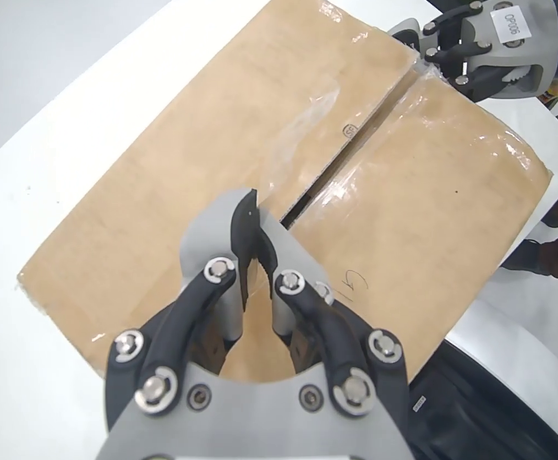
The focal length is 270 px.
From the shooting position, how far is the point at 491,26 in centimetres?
17.0

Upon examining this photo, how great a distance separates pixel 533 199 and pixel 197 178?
0.23 meters

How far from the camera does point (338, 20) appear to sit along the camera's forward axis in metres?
0.18

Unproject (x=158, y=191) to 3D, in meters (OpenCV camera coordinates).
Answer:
(-0.084, -0.027, 0.174)

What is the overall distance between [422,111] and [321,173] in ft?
0.27

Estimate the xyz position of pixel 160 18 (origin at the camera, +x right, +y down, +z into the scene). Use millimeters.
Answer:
(-180, -325, 358)

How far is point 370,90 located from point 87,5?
1593 mm

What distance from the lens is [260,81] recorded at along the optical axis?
7.11 inches

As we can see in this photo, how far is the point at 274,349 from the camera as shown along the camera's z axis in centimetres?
16.6

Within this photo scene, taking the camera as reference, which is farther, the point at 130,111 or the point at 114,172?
the point at 130,111

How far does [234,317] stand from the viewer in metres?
0.10

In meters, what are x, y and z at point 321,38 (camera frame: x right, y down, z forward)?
(0.032, -0.140, 0.183)

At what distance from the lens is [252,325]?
16.7cm

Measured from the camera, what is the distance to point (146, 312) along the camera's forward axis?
16.6 centimetres

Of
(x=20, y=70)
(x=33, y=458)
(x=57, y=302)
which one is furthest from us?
(x=20, y=70)

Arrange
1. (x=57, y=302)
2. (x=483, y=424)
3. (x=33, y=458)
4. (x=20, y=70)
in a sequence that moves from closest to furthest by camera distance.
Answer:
(x=57, y=302) → (x=33, y=458) → (x=483, y=424) → (x=20, y=70)

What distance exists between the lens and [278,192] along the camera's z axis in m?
0.17

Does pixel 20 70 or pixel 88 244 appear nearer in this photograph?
pixel 88 244

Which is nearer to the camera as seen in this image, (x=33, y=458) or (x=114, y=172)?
(x=114, y=172)

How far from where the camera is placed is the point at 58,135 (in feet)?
1.12

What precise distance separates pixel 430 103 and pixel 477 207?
76 mm

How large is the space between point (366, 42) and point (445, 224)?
0.14 meters

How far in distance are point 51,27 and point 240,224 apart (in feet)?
5.49
